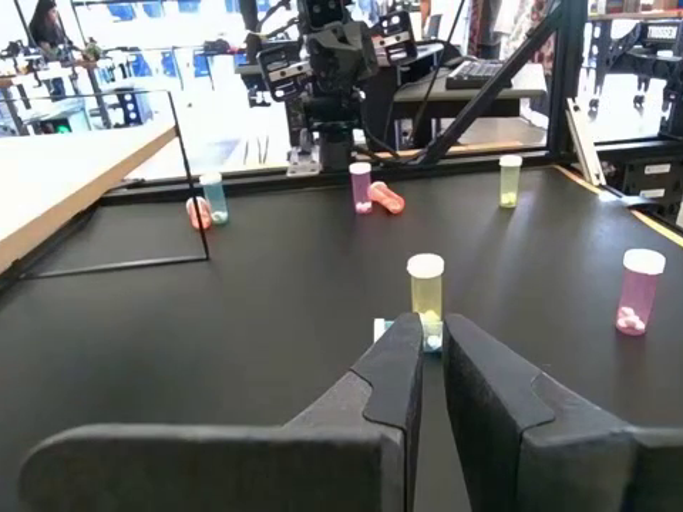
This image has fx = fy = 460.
pixel (x=13, y=313) or pixel (x=668, y=182) in front: Pixel (x=13, y=313)
pixel (x=343, y=59) or pixel (x=619, y=182) in front: Pixel (x=343, y=59)
pixel (x=256, y=246) or pixel (x=172, y=379) in front: Pixel (x=172, y=379)
sensor-to-pixel (x=268, y=214) distance: 63.3cm
real distance pixel (x=13, y=313) to pixel (x=172, y=379): 21.6cm
range pixel (x=668, y=182) to pixel (x=268, y=214): 65.9cm
